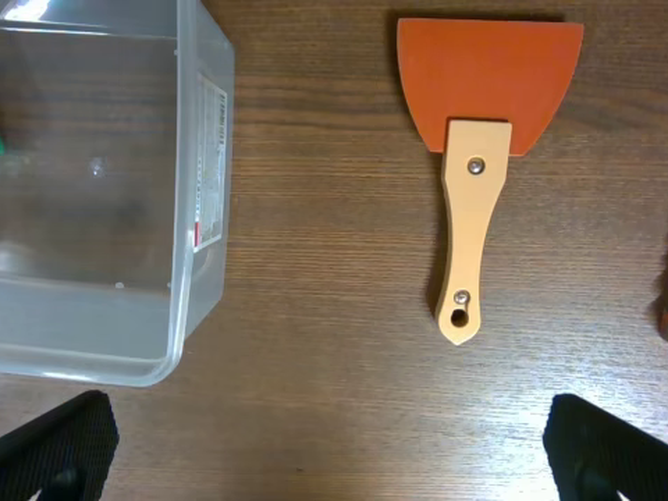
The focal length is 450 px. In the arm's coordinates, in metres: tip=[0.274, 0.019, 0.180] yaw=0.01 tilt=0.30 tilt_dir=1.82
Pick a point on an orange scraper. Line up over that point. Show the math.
Orange scraper: pixel (486, 70)
Spot straight below the gripper: (350, 263)
Offset right in the image ≈ 0.074 m
Offset up in the image ≈ 0.111 m
Image right, in the arm's axes = (cos(yaw), sin(yaw)) = (cos(0.01), sin(0.01)) = (1.000, 0.010)
Image up, in the arm's axes = (-sin(yaw), cos(yaw)) = (-0.010, 1.000)
Move = offset right · image right + offset up · image up = 0.074 · (1.000, 0.010) + 0.111 · (-0.010, 1.000) = (0.073, 0.112) m
New position = tip + move = (0.274, 0.019) + (0.073, 0.112) = (0.347, 0.131) m
Length of the move = √(0.073² + 0.112²) = 0.134 m
Already lined up (within 0.02 m)? 0.134 ≥ 0.02, so no
